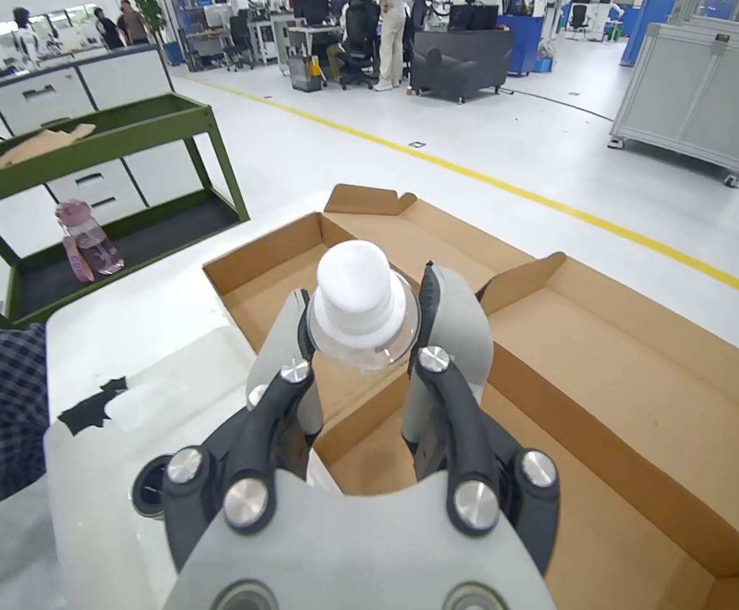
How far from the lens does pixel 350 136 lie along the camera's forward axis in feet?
9.07

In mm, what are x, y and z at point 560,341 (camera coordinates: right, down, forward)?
(225, 43, 358)

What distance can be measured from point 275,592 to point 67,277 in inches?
48.23

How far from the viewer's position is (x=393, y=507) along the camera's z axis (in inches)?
2.33

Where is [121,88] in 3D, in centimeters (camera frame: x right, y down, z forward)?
(-119.4, -103.6, 136.1)

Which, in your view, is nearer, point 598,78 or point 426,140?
point 426,140

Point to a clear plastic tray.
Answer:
(103, 479)

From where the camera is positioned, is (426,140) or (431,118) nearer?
(426,140)

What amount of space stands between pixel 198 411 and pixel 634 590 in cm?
47.1

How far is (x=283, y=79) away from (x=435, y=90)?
2672mm

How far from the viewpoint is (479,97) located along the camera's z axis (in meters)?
3.72

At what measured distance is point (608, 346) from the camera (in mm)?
369

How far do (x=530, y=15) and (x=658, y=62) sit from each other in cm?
323.7

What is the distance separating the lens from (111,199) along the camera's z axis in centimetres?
165.8

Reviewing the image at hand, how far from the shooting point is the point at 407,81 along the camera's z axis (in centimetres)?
433.8

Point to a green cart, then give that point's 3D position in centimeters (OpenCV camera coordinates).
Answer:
[103, 176], at (-145.3, -69.5, 159.4)

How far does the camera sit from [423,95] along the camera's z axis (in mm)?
3800

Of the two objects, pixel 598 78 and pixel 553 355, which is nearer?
pixel 553 355

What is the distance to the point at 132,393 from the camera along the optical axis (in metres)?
0.31
